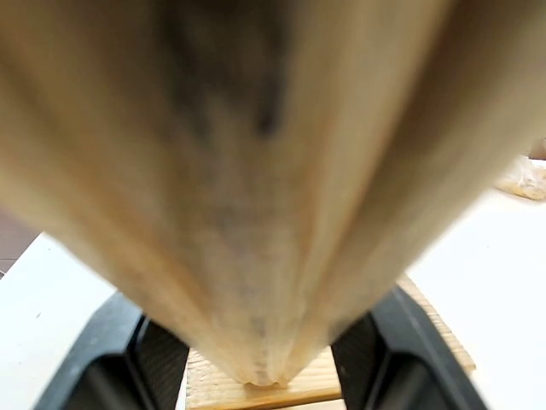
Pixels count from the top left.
So how far is pixel x=287, y=56 from pixel x=324, y=281? Answer in cm. Just the number.
Answer:
4.3
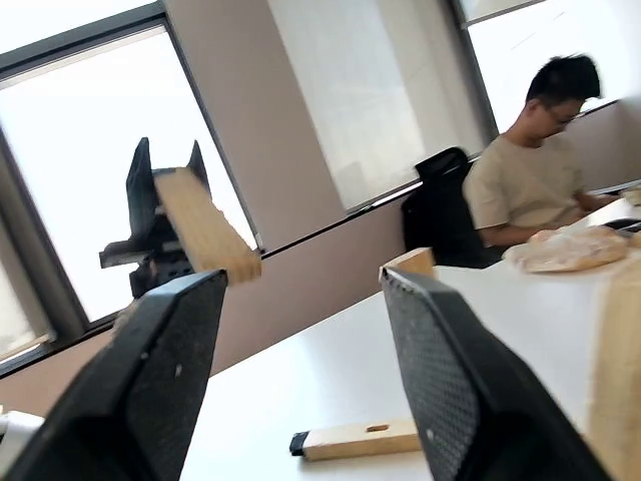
So how far is pixel x=434, y=116 from pixel x=442, y=463? Answer in cm. Just the number.
Answer:
206.9
